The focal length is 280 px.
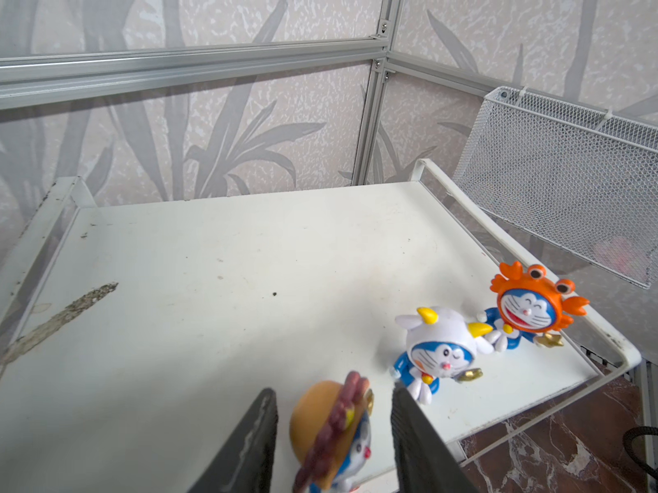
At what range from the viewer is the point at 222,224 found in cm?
20.9

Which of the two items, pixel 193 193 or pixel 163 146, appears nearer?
pixel 163 146

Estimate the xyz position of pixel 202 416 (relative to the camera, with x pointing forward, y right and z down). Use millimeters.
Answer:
(121, -54, 69)

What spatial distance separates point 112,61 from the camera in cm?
27.3

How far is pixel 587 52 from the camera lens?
0.43 m

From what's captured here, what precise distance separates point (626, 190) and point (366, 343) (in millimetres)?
585

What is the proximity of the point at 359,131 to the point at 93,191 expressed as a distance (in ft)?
1.90

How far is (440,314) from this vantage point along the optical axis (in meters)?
0.12

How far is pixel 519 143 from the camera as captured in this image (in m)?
0.52

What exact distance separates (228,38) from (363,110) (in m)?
0.39

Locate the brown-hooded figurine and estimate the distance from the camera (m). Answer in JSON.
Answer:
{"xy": [332, 430], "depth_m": 0.083}

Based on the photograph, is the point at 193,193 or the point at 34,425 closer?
the point at 34,425

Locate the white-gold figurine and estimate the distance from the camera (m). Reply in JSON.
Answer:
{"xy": [441, 350], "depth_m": 0.112}

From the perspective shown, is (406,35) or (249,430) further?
(406,35)

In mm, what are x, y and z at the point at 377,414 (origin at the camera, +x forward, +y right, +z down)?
(128, 23, 73)

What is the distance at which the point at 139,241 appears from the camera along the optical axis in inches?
7.37

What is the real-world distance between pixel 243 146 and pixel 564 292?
0.47 metres

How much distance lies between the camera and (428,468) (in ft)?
0.20

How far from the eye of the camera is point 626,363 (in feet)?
0.45
